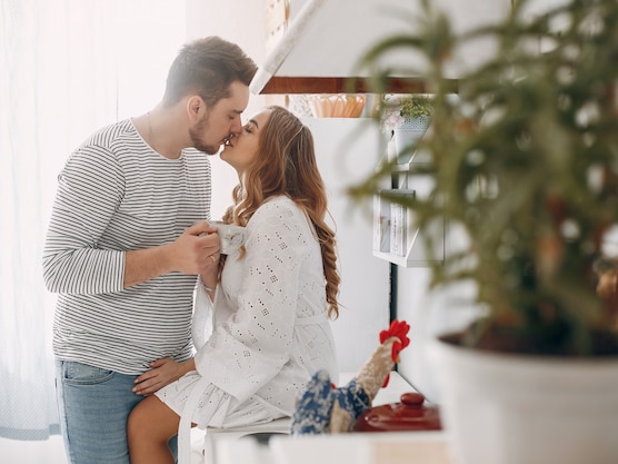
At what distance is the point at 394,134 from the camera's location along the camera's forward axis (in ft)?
7.85

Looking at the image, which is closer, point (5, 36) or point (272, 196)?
point (272, 196)

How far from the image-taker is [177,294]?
193cm

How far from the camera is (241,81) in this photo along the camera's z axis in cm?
198

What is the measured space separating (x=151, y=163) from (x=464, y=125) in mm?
1526

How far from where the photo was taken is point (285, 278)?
172cm

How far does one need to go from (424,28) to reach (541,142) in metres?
0.11

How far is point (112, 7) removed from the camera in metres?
3.14

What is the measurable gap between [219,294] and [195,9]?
187 cm

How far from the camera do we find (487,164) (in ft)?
1.30

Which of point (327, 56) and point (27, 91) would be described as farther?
point (27, 91)

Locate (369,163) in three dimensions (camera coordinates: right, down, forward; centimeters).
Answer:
(23, -26, 268)

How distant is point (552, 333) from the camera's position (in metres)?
0.41

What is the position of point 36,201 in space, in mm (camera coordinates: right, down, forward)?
(-1170, -129, 3099)

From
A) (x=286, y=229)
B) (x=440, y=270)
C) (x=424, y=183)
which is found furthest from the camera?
(x=424, y=183)

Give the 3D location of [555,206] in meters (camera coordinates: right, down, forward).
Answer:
(0.13, -0.01, 0.38)

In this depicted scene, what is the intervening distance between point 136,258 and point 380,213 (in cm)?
98

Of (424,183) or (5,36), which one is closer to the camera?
(424,183)

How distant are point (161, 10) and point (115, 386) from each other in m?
2.02

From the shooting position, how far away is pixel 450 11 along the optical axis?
3.58 ft

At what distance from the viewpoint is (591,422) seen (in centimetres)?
39

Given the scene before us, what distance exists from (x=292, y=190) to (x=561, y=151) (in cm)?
162

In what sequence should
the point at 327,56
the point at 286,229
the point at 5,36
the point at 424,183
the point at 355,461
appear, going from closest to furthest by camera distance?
the point at 355,461
the point at 327,56
the point at 286,229
the point at 424,183
the point at 5,36
